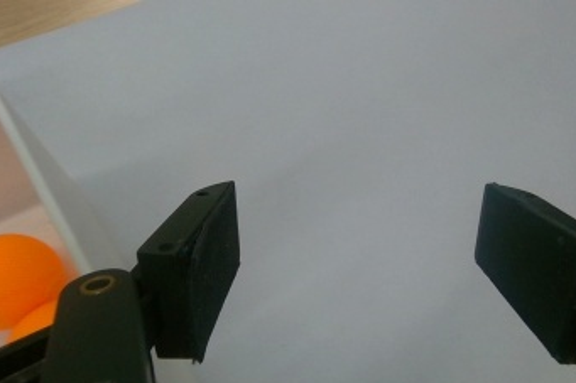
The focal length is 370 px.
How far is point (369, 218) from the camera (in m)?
0.223
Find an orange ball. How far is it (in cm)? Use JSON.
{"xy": [14, 270], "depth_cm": 14.8}
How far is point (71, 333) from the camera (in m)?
0.054
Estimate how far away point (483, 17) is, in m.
0.316
